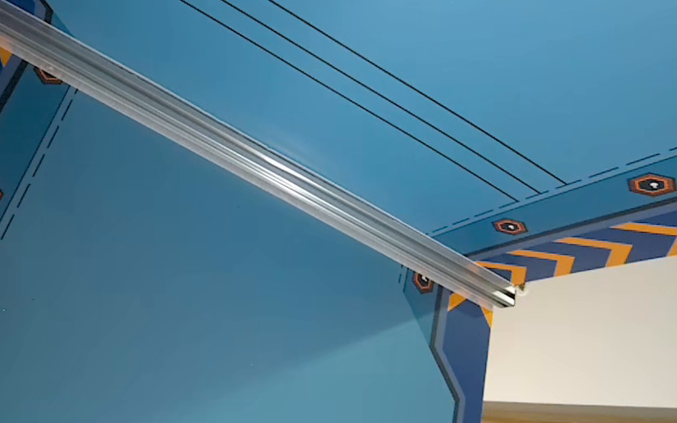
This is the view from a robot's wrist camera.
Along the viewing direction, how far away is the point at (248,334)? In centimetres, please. Roughly 79 centimetres from the viewpoint.
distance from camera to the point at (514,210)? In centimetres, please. It's about 85 centimetres away.
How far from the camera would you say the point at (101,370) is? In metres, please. It's 0.66 metres away.
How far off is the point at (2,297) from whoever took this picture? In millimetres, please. That's 616 millimetres.
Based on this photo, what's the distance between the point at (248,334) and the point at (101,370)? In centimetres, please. Close to 21 centimetres.
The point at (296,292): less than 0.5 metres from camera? No
